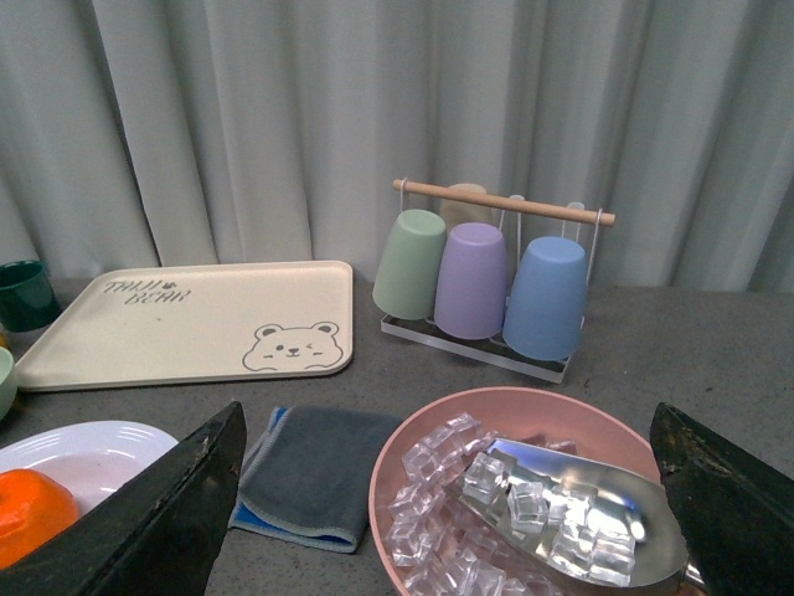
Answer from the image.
1. lateral/vertical alignment correction for the orange at (37,508)
26.6 centimeters left / 23.3 centimeters down
2. Tell me the along-axis distance from the gripper's tips to the orange at (37,508).
15.3 centimeters
3. Tool tip moves 40 centimeters along its heading. Still short of the pink bowl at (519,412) afterwards? Return a boolean.
false
4. The pink bowl sideways from the fingers: how far?
8.7 centimeters right
